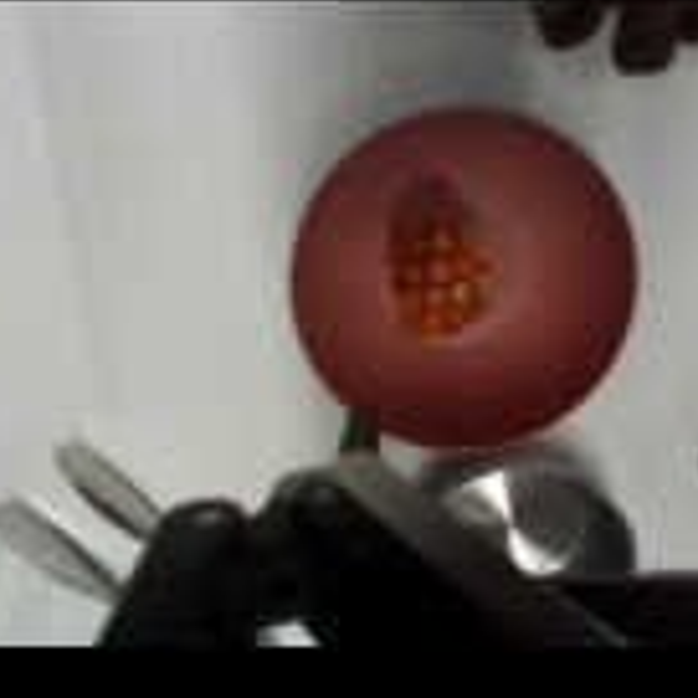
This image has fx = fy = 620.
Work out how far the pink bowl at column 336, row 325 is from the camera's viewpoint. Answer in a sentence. The pink bowl at column 336, row 325 appears at a camera distance of 34.0 centimetres.
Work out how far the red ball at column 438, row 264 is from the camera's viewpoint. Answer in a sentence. The red ball at column 438, row 264 appears at a camera distance of 34.7 centimetres.
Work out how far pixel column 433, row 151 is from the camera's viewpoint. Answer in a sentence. Pixel column 433, row 151 appears at a camera distance of 32.1 centimetres.
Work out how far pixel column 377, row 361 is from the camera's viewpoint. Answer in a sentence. Pixel column 377, row 361 appears at a camera distance of 35.5 centimetres.
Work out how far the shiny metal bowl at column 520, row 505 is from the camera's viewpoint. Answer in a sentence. The shiny metal bowl at column 520, row 505 appears at a camera distance of 38.9 centimetres.
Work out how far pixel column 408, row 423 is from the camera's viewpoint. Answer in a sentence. Pixel column 408, row 423 appears at a camera distance of 33.5 centimetres.
